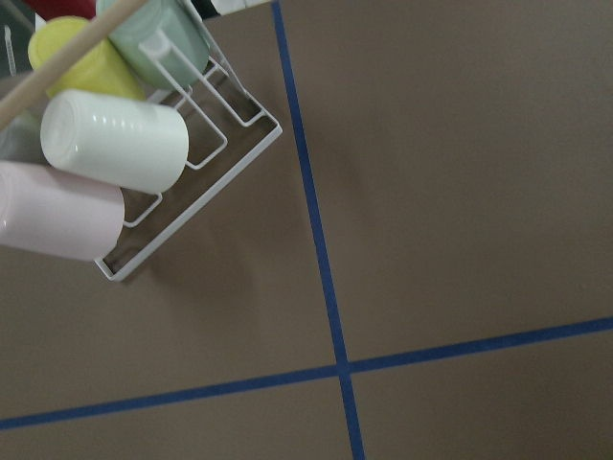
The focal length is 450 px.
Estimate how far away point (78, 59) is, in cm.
29.7
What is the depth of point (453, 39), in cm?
43.2
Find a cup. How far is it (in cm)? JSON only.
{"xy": [130, 144], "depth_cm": 32.3}
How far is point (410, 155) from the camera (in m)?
0.41
